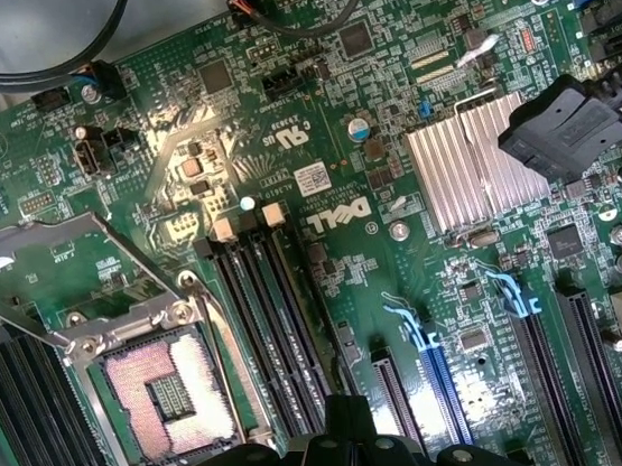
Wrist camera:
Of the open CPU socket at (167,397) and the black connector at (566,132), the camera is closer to the black connector.
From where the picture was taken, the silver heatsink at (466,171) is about 170 mm away.
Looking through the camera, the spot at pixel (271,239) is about 184 mm away.
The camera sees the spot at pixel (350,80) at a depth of 179 mm.
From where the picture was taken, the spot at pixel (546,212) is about 179 mm away.
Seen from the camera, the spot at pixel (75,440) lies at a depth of 205 mm.
